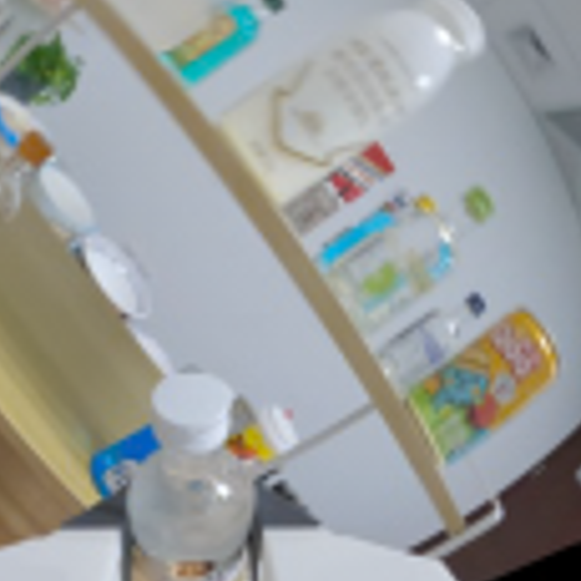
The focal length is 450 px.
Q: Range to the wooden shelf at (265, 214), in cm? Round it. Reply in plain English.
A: The z-distance from the camera to the wooden shelf at (265, 214) is 17 centimetres.
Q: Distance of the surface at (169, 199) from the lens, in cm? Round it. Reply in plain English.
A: From the viewpoint of this photo, the surface at (169, 199) is 193 centimetres away.
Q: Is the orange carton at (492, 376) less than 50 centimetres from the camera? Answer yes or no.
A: Yes
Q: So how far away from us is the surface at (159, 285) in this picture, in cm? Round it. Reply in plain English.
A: By my estimate, the surface at (159, 285) is 203 centimetres from the camera.
